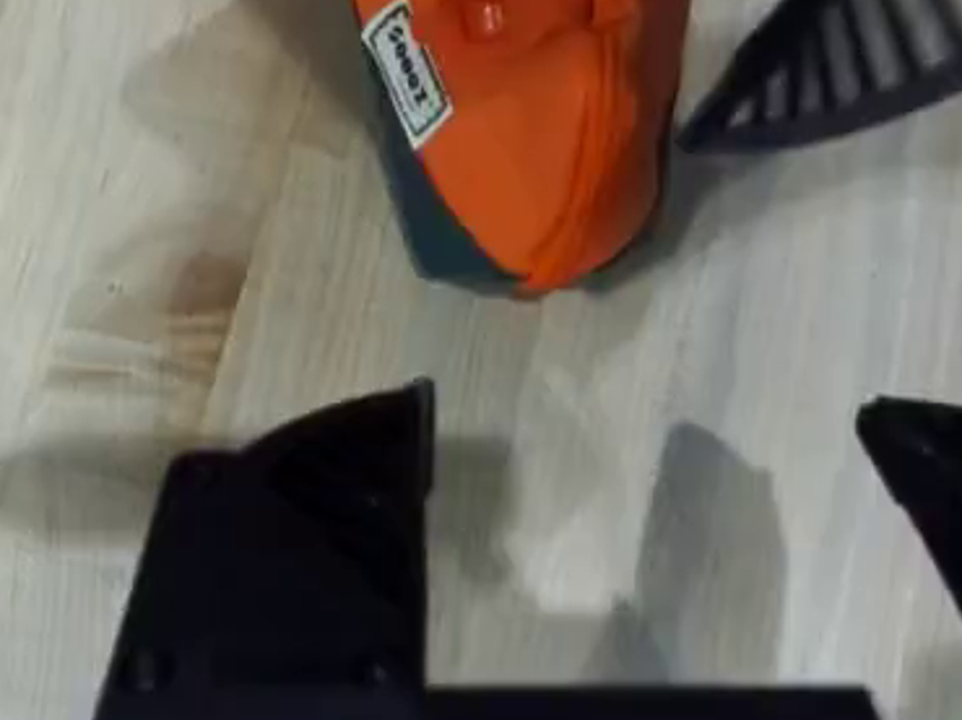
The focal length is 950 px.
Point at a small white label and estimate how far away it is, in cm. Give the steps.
Position in the image: (406, 66)
Opposite edges: (382, 10), (436, 131)
Span in the image = √((436 - 382)² + (131 - 10)²) = 133 px
Physical span ≈ 3.8 cm
Distance = focal length × physical span / span in the image = 950 × 3.8 / 133 = 27.1 cm
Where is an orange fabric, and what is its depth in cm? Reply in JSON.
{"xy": [552, 27], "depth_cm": 22.4}
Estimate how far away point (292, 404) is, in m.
0.281
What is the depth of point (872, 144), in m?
0.335
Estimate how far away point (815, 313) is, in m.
0.318
